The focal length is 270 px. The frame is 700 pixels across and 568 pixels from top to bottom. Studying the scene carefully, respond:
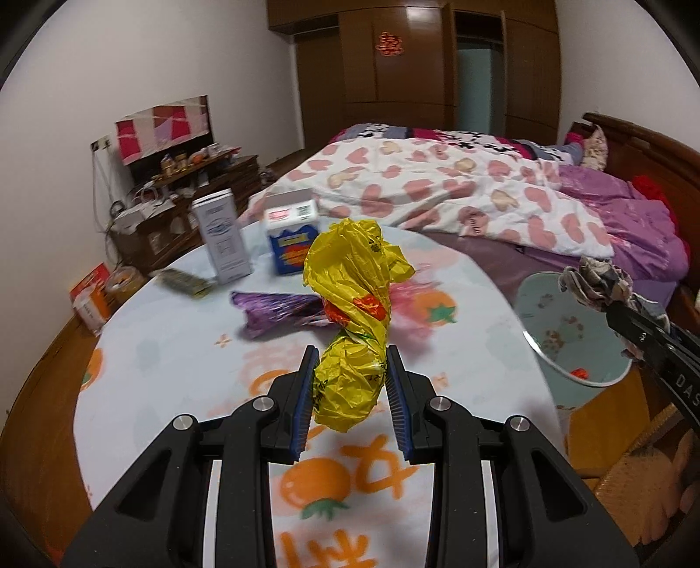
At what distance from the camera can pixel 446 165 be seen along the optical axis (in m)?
1.035

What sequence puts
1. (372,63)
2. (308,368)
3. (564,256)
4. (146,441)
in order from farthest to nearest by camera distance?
(372,63) > (564,256) > (146,441) > (308,368)

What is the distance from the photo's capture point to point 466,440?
5.8 centimetres

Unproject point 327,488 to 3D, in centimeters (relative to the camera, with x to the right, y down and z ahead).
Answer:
(-1.8, 15.6, 16.6)

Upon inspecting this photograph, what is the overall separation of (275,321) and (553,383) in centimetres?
33.4

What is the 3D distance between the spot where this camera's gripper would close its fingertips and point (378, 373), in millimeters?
29

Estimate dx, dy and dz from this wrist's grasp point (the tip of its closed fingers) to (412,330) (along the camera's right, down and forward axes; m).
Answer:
(0.068, 0.012, 0.157)

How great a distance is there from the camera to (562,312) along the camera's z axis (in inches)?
14.90

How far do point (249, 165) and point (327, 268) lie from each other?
99.92 inches

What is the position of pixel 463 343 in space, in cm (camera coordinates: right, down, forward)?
(11.8, 5.9, 26.3)

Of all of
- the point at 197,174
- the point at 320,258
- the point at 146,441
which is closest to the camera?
the point at 320,258

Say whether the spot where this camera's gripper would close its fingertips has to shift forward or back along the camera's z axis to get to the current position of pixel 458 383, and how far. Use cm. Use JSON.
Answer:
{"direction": "forward", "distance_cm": 9.7}

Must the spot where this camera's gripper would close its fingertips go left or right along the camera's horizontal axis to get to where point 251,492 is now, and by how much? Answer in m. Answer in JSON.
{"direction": "left", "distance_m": 0.021}

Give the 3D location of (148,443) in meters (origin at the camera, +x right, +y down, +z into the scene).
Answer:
(-0.204, 0.158, 0.179)

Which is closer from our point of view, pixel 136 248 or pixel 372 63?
pixel 136 248

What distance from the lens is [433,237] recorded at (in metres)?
0.798

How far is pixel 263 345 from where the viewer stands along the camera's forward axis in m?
0.285

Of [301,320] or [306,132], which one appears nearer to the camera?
[301,320]

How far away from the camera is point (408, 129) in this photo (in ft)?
5.775

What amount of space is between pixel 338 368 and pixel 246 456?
5.6cm

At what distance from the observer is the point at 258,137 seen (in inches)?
112.50

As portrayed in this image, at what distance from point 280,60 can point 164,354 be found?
4.190 m

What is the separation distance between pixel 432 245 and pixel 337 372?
0.336 meters

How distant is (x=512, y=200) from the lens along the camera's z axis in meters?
0.762

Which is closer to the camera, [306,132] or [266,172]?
[266,172]

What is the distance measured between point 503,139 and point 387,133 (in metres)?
0.901

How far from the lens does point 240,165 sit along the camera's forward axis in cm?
210.8
